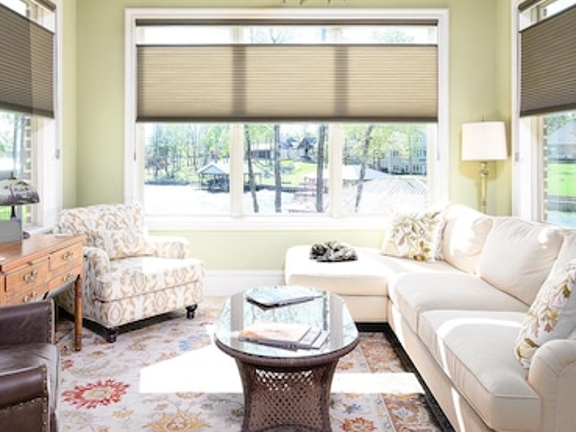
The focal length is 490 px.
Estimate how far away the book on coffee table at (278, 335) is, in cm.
211.7
